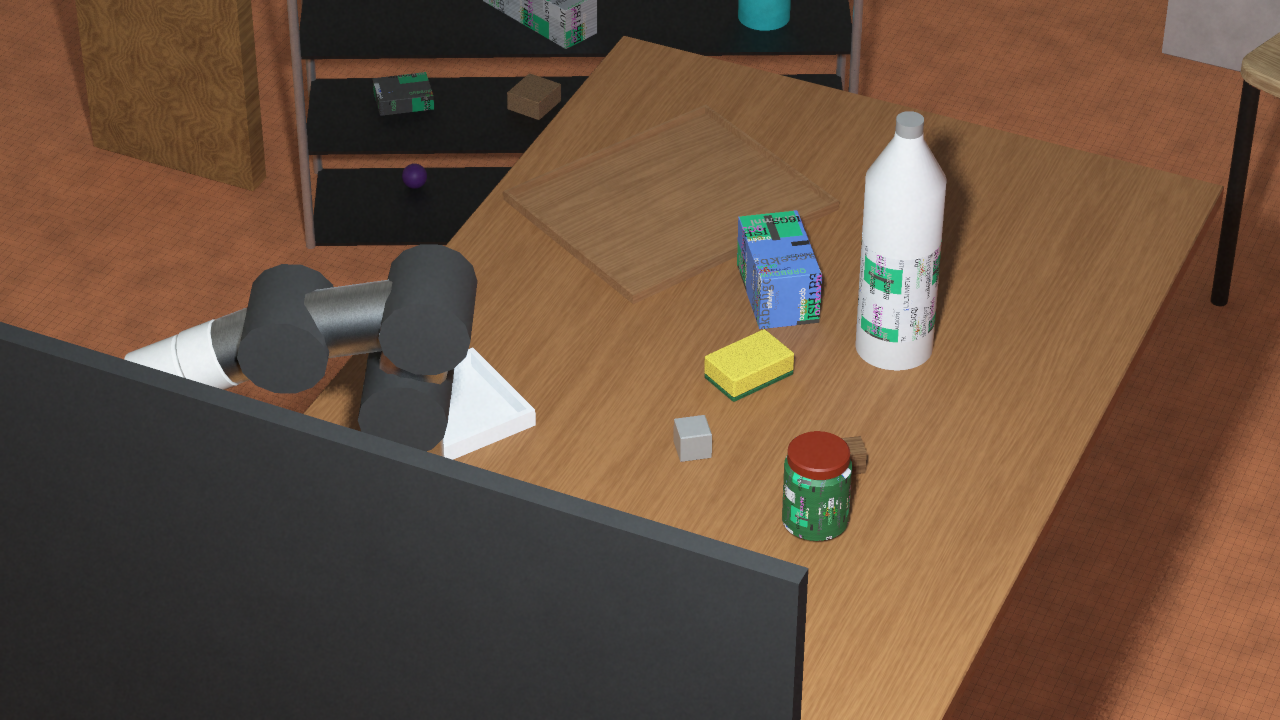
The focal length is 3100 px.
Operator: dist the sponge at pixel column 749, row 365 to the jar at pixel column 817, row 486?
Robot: roughly 0.27 metres
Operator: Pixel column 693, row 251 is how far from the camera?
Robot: Roughly 3.66 metres from the viewpoint.
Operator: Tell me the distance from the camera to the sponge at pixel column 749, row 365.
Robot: About 3.45 metres.
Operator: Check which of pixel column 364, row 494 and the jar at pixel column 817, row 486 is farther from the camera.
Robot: Farther: the jar at pixel column 817, row 486
